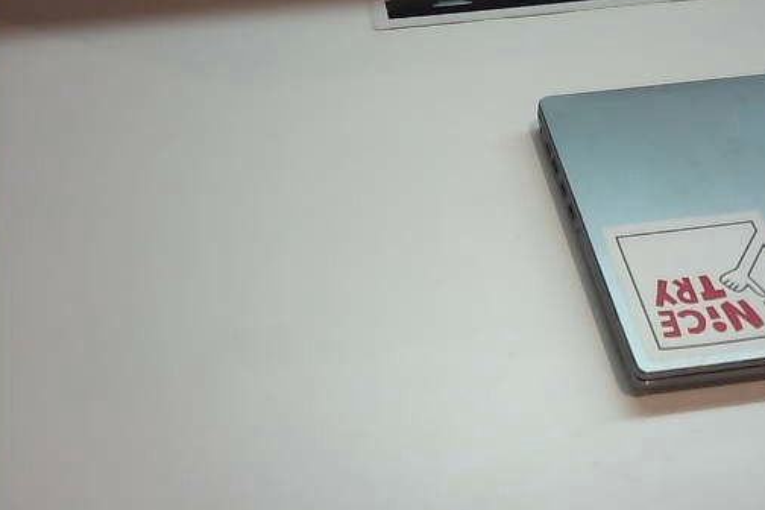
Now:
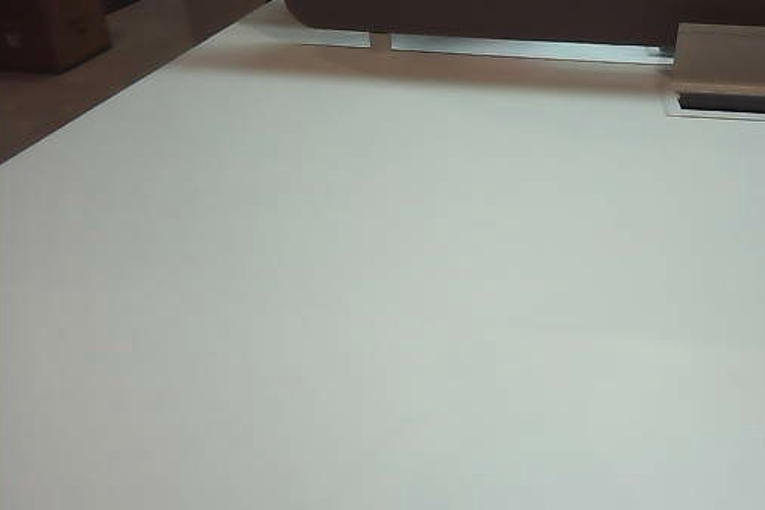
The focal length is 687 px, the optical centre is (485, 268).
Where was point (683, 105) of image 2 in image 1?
[391, 12]
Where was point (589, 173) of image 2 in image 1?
[285, 135]
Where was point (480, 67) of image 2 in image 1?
out of view
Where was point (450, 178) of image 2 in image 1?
[121, 174]
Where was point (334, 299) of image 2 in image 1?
out of view
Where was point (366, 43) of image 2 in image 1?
out of view
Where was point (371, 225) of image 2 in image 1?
[24, 270]
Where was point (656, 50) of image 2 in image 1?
out of view
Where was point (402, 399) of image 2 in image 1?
out of view
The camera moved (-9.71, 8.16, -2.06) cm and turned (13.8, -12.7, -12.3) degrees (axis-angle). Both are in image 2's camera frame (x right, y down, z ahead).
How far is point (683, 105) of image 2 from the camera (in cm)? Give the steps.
In image 1: (391, 12)
Lens distortion: small
With the camera's turn undone = (391, 12) rotated by (-13.8, 12.7, 12.3) degrees = (581, 190)
Shift in x = 581 - 683 = -102 px
Pixels from centre = 581 - 485 = 96 px
Depth = (focal length × move right - pixels from centre × move ahead) / shift = (687 × (-9.71) - 96 × (-2.06)) / (-102) = (-6670.77 - (-197.76)) / (-102) = -6473.01 / (-102) = 63.5 cm
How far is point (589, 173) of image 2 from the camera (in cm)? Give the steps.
In image 1: (285, 135)
Lens distortion: small
With the camera's turn undone = (285, 135) rotated by (-13.8, 12.7, 12.3) degrees = (458, 282)
Shift in x = 458 - 589 = -131 px
Pixels from centre = 458 - 485 = -27 px
Depth = (focal length × move right - pixels from centre × move ahead) / shift = (687 × (-9.71) - (-27) × (-2.06)) / (-131) = (-6670.77 - 55.62) / (-131) = -6726.39 / (-131) = 51.3 cm
